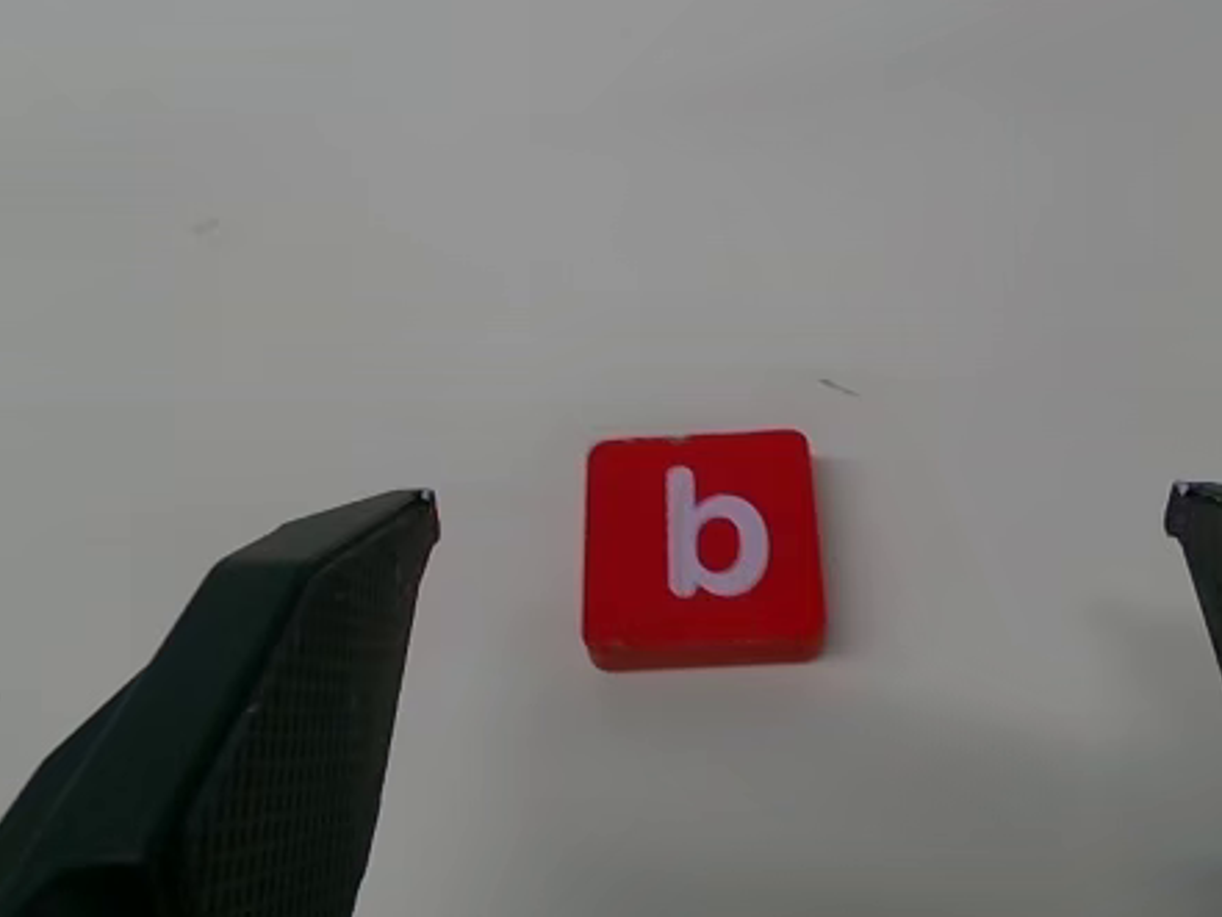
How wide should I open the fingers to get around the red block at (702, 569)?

3.1 cm

